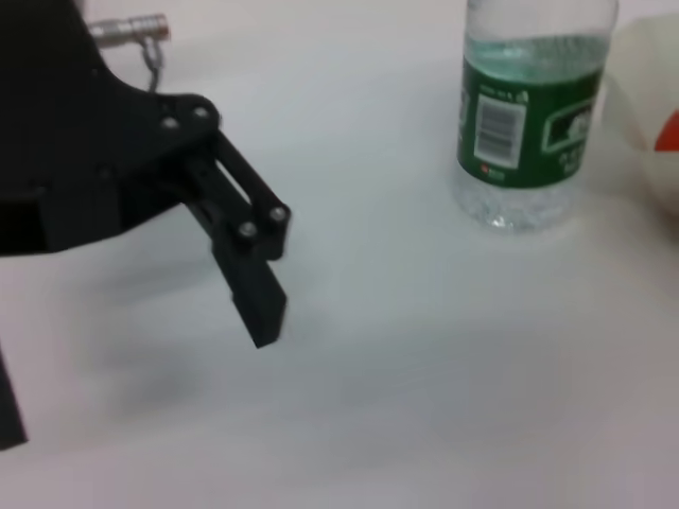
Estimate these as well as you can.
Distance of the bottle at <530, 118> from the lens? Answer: about 270 millimeters
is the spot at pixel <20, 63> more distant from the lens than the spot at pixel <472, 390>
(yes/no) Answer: no
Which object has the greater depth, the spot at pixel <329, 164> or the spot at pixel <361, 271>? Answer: the spot at pixel <329, 164>
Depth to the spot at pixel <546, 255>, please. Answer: about 303 millimeters
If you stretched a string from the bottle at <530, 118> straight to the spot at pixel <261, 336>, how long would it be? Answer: about 170 millimeters
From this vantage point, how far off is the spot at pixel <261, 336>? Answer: about 154 millimeters
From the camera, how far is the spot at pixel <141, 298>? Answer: about 297 millimeters
